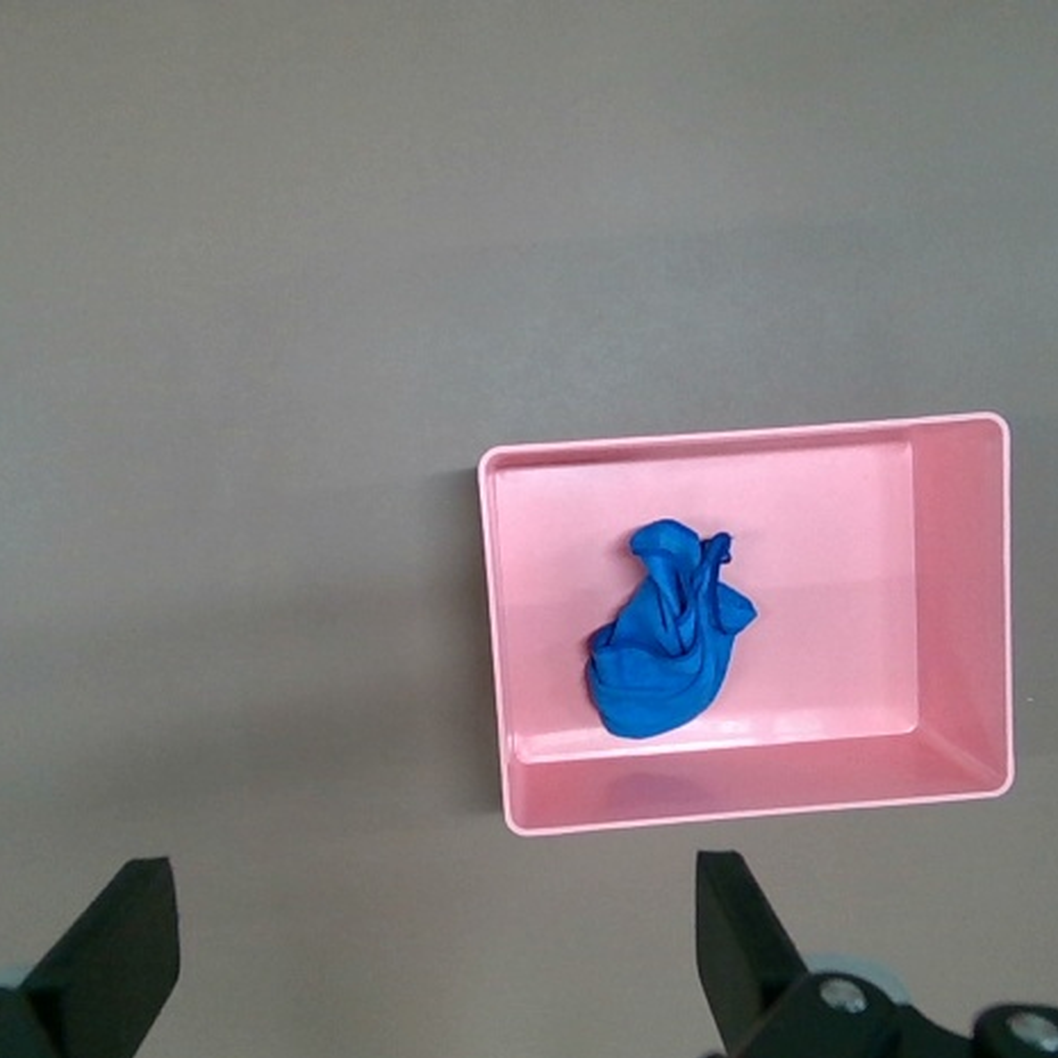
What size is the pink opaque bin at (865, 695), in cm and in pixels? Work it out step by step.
Physical size ≈ 33.4 cm
Edges: (495, 642), (1008, 607)
Size in the image = √((1008 − 495)² + (642 − 607)²) = 514 px
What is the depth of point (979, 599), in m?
0.569
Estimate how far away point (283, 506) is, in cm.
62.0
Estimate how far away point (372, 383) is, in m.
0.613
